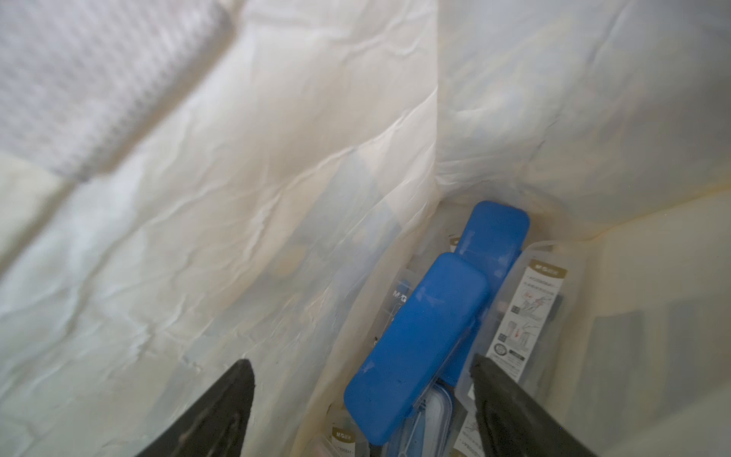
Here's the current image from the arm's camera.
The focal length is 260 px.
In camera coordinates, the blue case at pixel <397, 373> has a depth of 206 millimetres.
